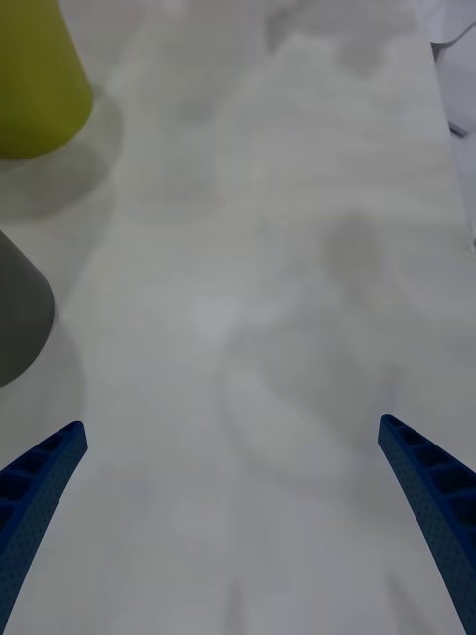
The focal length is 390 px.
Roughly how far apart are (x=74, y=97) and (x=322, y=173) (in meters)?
0.306

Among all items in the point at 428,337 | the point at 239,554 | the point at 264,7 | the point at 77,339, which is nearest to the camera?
the point at 239,554

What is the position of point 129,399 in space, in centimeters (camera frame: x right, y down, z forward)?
(-10.1, 7.5, 36.5)

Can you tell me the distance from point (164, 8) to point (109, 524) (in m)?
0.652

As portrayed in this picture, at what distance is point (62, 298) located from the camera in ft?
1.344

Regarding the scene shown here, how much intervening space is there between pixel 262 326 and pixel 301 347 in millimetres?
43

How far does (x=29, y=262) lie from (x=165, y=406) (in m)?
0.196

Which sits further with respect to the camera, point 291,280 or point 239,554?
point 291,280

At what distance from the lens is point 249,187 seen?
1.414ft

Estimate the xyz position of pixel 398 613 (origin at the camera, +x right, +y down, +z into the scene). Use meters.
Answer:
(0.120, 0.218, 0.286)

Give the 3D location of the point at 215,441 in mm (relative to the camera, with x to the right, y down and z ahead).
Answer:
(-19, 107, 344)

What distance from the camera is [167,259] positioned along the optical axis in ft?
1.351

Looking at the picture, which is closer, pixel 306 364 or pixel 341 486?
pixel 341 486

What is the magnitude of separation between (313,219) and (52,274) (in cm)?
28.7

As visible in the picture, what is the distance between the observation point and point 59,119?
17.87 inches

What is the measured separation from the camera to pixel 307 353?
36.1 cm

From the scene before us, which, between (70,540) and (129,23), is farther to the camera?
(129,23)

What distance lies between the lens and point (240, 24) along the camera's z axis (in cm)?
51.9

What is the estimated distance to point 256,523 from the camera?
317mm

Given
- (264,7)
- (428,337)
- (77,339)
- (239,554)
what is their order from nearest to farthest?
1. (239,554)
2. (428,337)
3. (77,339)
4. (264,7)

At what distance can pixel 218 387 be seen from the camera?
14.16 inches

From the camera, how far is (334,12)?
1.666 ft

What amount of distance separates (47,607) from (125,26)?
687mm
